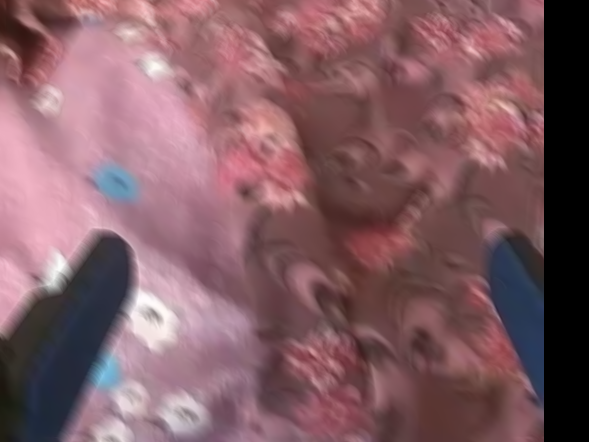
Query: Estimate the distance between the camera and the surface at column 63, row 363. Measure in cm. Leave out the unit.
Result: 8.1
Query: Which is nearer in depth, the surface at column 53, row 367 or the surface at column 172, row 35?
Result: surface at column 53, row 367
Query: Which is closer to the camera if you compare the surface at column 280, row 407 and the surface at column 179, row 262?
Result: surface at column 280, row 407
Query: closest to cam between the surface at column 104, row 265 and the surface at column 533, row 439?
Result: surface at column 104, row 265
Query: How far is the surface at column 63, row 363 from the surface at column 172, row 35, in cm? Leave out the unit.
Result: 21.7
